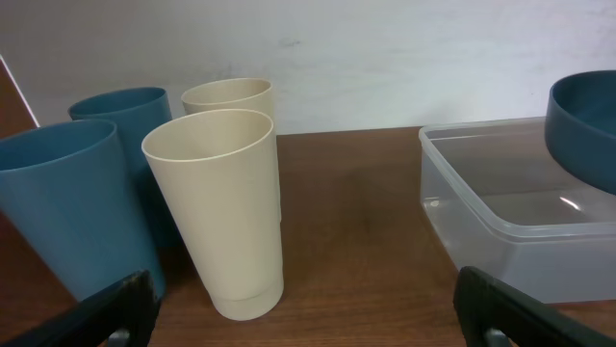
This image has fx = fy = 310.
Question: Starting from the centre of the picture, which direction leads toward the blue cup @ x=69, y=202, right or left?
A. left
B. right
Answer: A. left

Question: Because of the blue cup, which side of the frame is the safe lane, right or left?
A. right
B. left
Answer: A. right

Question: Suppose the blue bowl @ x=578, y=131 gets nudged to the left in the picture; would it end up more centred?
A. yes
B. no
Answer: A. yes

